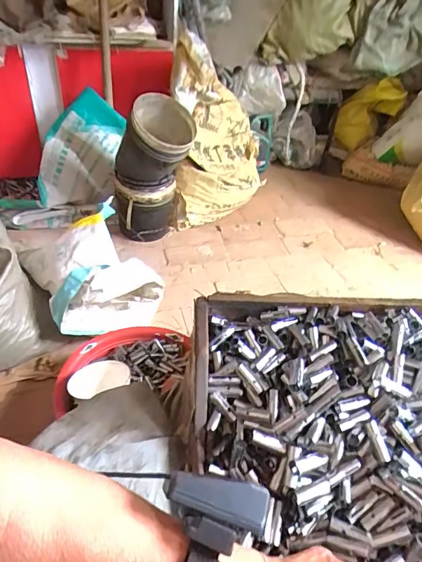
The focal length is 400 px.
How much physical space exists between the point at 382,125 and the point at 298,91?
59.8 cm

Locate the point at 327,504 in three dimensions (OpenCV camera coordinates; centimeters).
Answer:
(11.0, 21.1, 37.7)

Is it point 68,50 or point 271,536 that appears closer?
point 271,536

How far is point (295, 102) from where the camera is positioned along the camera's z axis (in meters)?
2.19

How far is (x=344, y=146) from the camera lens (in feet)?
8.10

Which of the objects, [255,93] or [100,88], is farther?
[255,93]

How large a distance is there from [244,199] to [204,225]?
0.21 meters

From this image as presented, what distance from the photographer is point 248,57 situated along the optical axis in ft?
6.80

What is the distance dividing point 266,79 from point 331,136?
0.55 meters

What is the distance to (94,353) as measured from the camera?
0.98 m

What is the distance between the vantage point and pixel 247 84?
2.10 metres

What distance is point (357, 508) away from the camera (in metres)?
0.38

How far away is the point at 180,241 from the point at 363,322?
1178 millimetres

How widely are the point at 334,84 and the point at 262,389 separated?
2.12m

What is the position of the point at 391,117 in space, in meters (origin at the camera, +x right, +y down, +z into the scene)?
(1.038, -0.939, 2.297)

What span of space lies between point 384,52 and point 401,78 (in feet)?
0.94

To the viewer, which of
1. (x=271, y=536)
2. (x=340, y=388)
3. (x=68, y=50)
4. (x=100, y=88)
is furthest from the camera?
(x=100, y=88)

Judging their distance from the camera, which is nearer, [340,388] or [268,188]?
[340,388]

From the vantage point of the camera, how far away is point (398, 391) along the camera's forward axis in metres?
0.42

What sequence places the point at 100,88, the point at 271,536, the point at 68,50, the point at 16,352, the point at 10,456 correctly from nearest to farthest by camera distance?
the point at 10,456
the point at 271,536
the point at 16,352
the point at 68,50
the point at 100,88

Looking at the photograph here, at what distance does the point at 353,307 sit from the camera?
52.7cm

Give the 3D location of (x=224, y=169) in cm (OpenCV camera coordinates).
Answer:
(6.0, -48.5, 174.4)

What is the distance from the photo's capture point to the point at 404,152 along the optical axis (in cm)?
204.3
